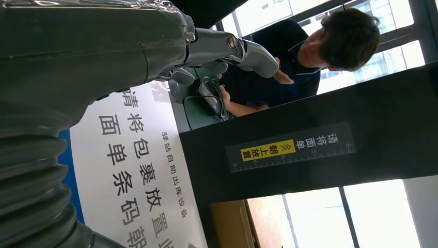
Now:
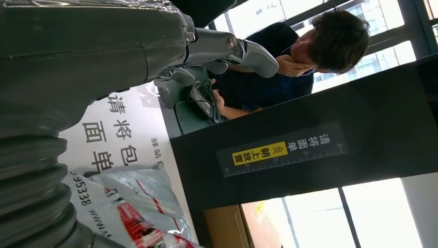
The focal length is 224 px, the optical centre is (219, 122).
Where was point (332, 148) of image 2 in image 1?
[339, 147]
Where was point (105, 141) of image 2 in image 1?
[119, 134]
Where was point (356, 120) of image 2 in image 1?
[365, 121]
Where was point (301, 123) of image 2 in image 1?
[310, 122]
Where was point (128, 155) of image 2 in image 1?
[140, 148]
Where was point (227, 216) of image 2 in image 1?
[233, 210]
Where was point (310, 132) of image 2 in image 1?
[317, 132]
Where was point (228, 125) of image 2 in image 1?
[235, 123]
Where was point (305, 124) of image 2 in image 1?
[314, 123]
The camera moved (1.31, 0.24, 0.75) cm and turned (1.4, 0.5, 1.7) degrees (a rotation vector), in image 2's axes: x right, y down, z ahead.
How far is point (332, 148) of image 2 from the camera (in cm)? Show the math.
Same point in image 1: (339, 147)
Lens distortion: small
With the camera's turn undone = (339, 147) rotated by (-1.4, -0.5, -1.7) degrees = (338, 149)
Disparity in x = 338 - 332 = 6 px, too small to triangulate
Depth ≈ 32.1 cm
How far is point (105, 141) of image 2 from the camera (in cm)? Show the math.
Same point in image 1: (119, 134)
Lens distortion: small
With the camera's turn undone = (119, 134) rotated by (-1.4, -0.5, -1.7) degrees = (117, 143)
Disparity in x = 117 - 105 = 12 px
Pixels from centre = 117 - 219 = -102 px
Depth = (focal length × move right - pixels from centre × move ahead) / disparity = (224 × 1.31 - (-102) × 0.75) / 12 = (293.44 - (-76.5)) / 12 = 369.94 / 12 = 30.8 cm
